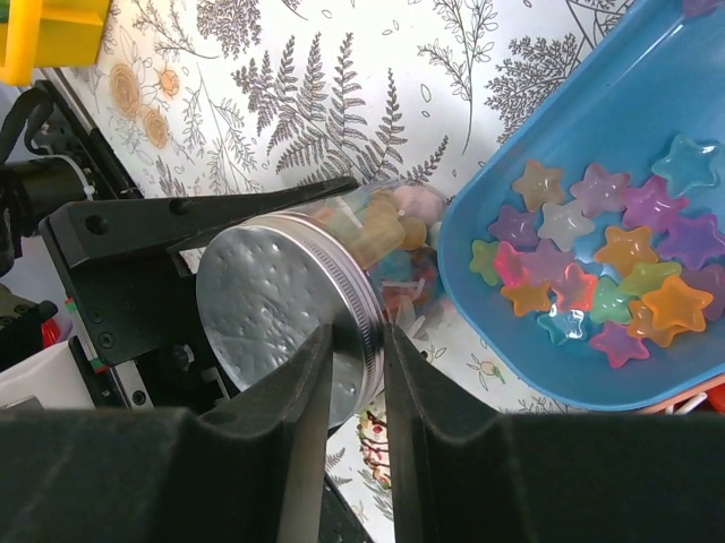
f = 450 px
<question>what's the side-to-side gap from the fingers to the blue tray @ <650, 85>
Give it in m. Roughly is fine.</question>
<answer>right 0.10 meters</answer>
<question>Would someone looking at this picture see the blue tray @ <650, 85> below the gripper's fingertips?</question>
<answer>no</answer>
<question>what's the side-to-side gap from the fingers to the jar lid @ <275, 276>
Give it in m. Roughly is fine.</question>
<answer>left 0.03 meters</answer>
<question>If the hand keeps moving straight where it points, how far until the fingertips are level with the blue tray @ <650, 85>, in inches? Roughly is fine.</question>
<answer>about 3 inches</answer>
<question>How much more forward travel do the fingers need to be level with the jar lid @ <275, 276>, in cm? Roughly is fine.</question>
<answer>about 2 centimeters</answer>
